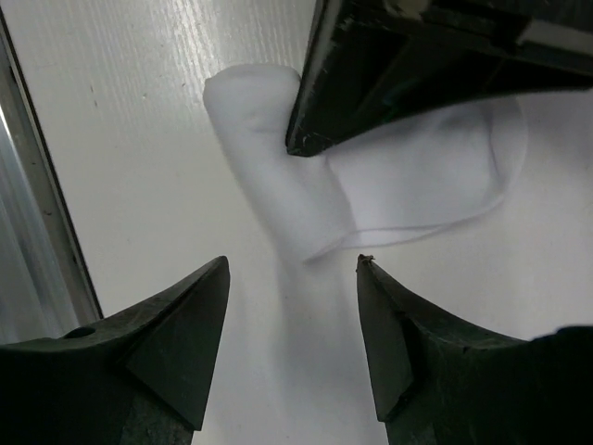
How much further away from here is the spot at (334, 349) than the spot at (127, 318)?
5.2 in.
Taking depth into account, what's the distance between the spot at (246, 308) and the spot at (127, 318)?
5.1 in.
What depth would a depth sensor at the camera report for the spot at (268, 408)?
9.0 in.
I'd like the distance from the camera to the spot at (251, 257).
8.2 in.
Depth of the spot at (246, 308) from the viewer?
8.4 in.
